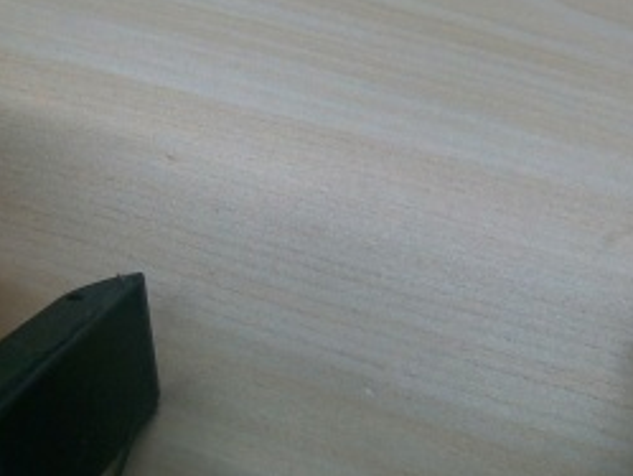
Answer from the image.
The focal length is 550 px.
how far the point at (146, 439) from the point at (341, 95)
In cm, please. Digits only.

8.5

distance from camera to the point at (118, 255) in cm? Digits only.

11.7

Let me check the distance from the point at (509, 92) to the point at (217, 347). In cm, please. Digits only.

8.8

